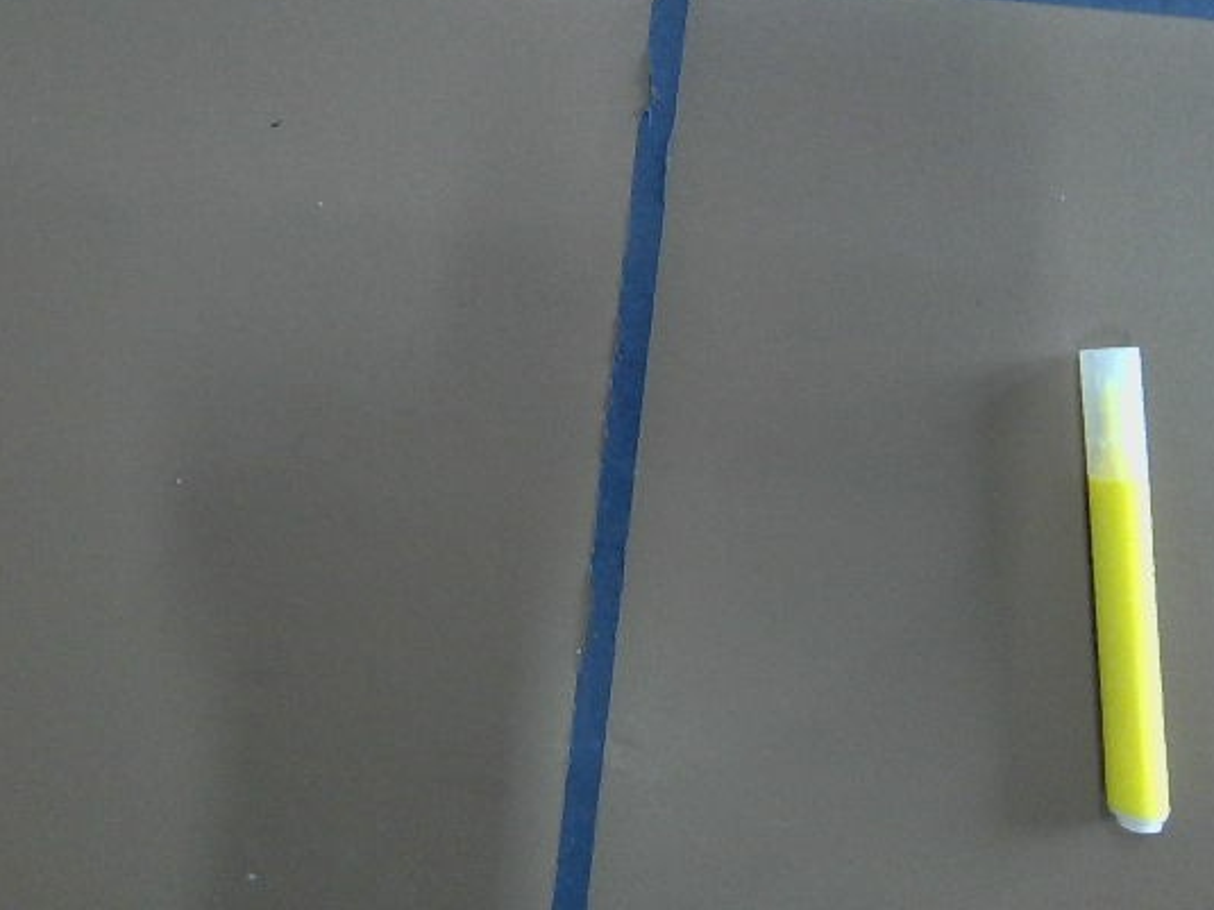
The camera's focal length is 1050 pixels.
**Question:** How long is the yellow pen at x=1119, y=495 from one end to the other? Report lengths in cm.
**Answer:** The actual length of the yellow pen at x=1119, y=495 is close to 13.5 cm.

